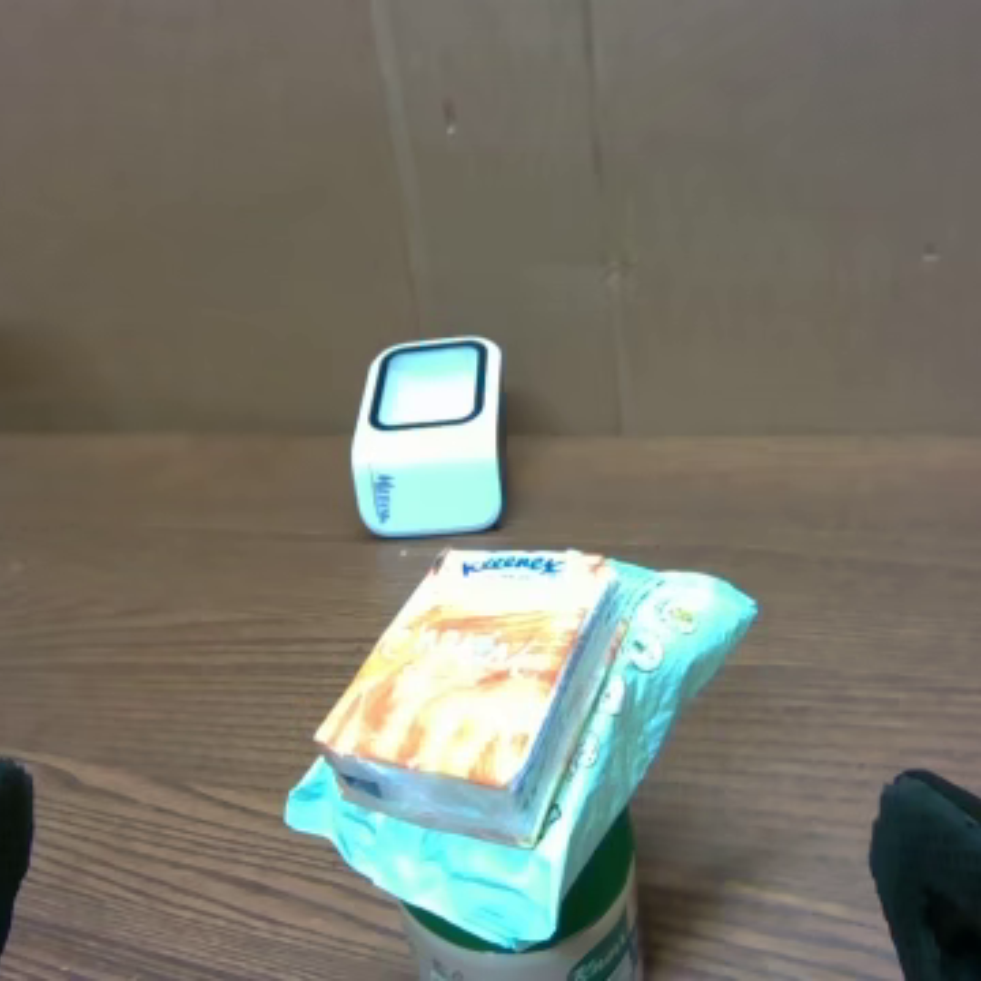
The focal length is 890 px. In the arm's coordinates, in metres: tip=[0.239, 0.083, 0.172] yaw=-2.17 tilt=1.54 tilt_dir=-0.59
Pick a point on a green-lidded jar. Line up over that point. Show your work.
Green-lidded jar: at (581, 936)
Spot straight below the gripper: below the picture
Gap right in the picture ≈ 0.012 m
Gap up in the picture ≈ 0.074 m
Picture right, in the arm's axes = (cos(yaw), sin(yaw)) = (cos(-2.17), sin(-2.17)) = (-0.564, -0.826)
Picture up, in the arm's axes = (-sin(yaw), cos(yaw)) = (0.826, -0.564)
Move = gap right · picture right + gap up · picture up = 0.012 · (-0.564, -0.826) + 0.074 · (0.826, -0.564) = (0.054, -0.052) m
New position = tip + move = (0.239, 0.083) + (0.054, -0.052) = (0.293, 0.031) m
Length of the move = √(0.054² + (-0.052)²) = 0.075 m
Lined up before moving (within 0.02 m)? 0.075 ≥ 0.02, so no
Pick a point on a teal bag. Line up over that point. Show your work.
Teal bag: at (491, 886)
Spot straight below the gripper: below the picture
Gap right in the picture ≈ -0.006 m
Gap up in the picture ≈ 0.066 m
Picture right, in the arm's axes = (cos(yaw), sin(yaw)) = (cos(-2.17), sin(-2.17)) = (-0.564, -0.826)
Picture up, in the arm's axes = (-sin(yaw), cos(yaw)) = (0.826, -0.564)
Move = gap right · picture right + gap up · picture up = -0.006 · (-0.564, -0.826) + 0.066 · (0.826, -0.564) = (0.058, -0.032) m
New position = tip + move = (0.239, 0.083) + (0.058, -0.032) = (0.297, 0.051) m
Length of the move = √(0.058² + (-0.032)²) = 0.066 m
Lined up before moving (within 0.02 m)? 0.066 ≥ 0.02, so no
